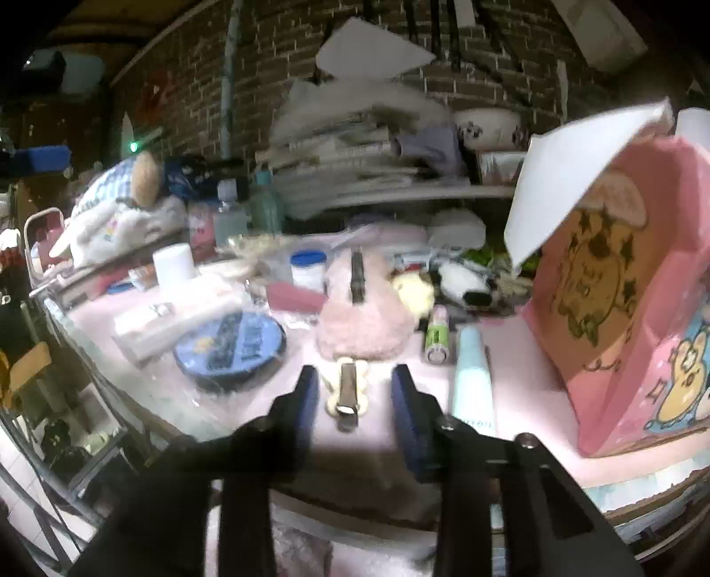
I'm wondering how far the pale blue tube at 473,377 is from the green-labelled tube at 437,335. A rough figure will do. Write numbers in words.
Four centimetres.
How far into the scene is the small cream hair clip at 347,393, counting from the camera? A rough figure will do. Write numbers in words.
Twelve centimetres.
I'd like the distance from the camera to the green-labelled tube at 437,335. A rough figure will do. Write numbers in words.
Fifteen centimetres.
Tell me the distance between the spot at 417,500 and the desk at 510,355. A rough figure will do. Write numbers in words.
Eleven centimetres.
